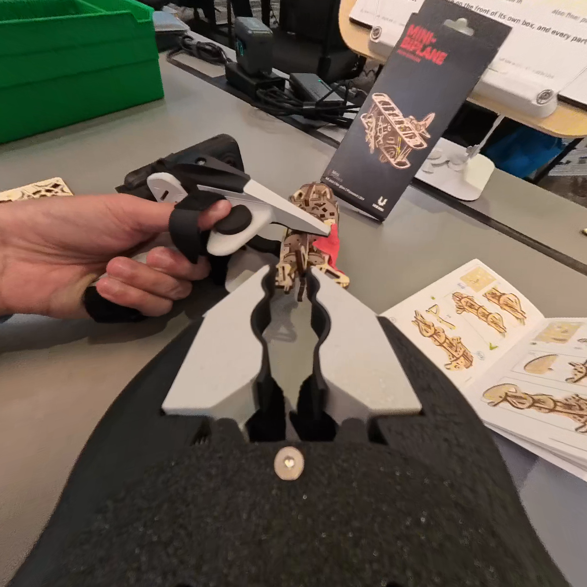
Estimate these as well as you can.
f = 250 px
The spot at pixel (133, 39) has a depth from the camera of 13 inches.
The camera is separated from the spot at pixel (523, 323) by 10 inches.
Of the spot at pixel (463, 135) and the spot at pixel (118, 162), the one sitting further away is the spot at pixel (463, 135).
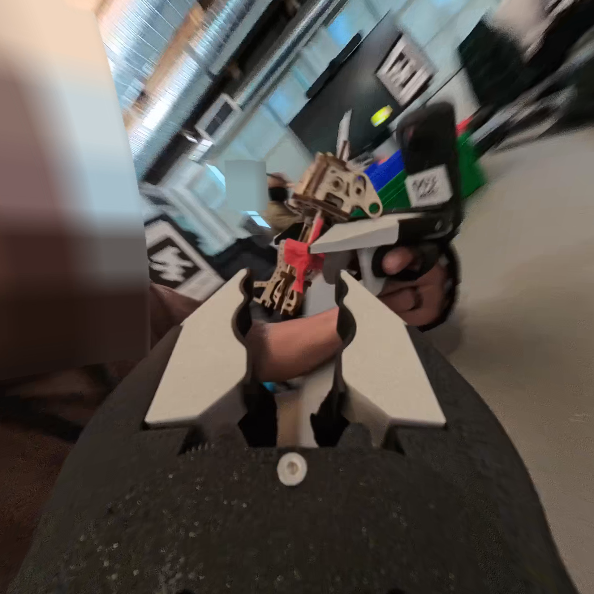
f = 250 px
The spot at pixel (160, 0) has a depth from the camera of 80 inches.
The camera is separated from the spot at pixel (157, 115) by 114 inches.
Of the spot at pixel (331, 392) and the spot at pixel (354, 28), the one sitting further away is the spot at pixel (354, 28).
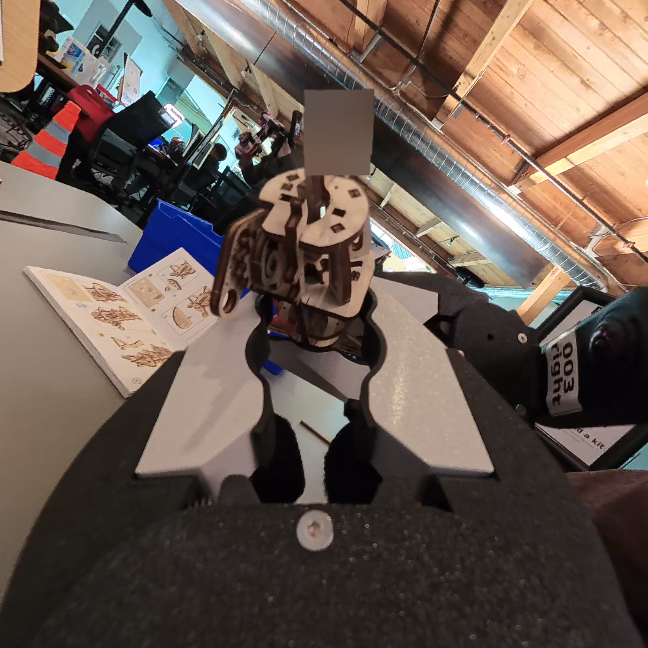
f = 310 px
The spot at pixel (307, 401) has a depth from the camera of 18 inches.
The camera is separated from the spot at pixel (220, 151) by 133 inches.
Of the spot at pixel (405, 92) and the spot at pixel (30, 428), the one sitting further away is the spot at pixel (405, 92).
